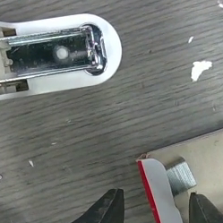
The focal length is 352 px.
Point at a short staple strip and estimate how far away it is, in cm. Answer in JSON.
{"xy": [180, 177], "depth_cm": 15.7}
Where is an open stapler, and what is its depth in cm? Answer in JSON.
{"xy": [29, 55], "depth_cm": 12.8}
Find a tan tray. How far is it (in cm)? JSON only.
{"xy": [219, 166], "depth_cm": 16.0}
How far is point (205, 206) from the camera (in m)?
0.123
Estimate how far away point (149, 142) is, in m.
0.154
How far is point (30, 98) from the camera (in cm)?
14.5
